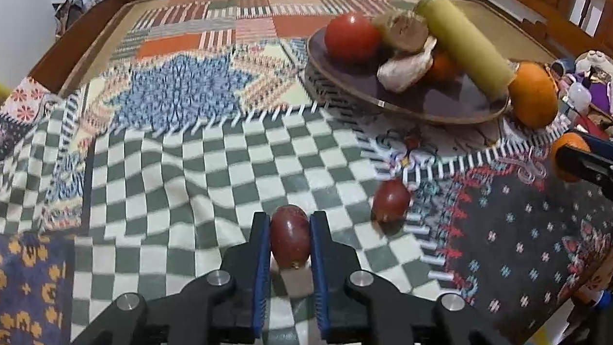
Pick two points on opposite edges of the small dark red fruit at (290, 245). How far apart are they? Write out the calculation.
Real span ≈ 2.8 cm
Edge pixels: (287, 205), (292, 268)
Apparent span = sqrt((292 - 287)^2 + (268 - 205)^2) = 63 px
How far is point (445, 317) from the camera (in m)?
0.06
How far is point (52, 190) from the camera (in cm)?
16.8
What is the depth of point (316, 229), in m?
0.11
